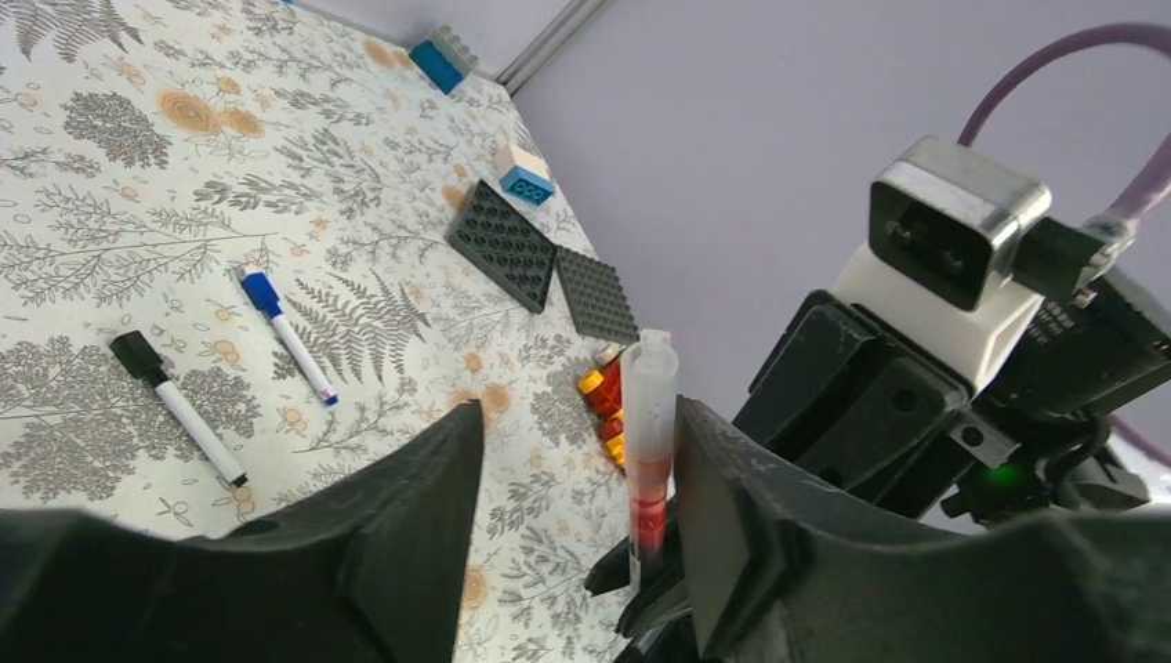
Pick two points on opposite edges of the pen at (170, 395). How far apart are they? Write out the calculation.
True span ≈ 10.4 cm
Edges: (121, 335), (242, 484)
Apparent span = sqrt((242 - 121)^2 + (484 - 335)^2) = 192 px
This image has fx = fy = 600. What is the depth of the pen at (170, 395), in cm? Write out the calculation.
Depth = focal length * true span / apparent span = 600 * 10.4 / 192 = 32.5 cm
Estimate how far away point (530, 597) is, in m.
0.456
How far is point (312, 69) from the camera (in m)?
0.575
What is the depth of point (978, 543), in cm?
3.6
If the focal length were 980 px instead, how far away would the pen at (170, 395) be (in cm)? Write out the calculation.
Depth = focal length * true span / apparent span = 980 * 10.4 / 192 = 53.1 cm
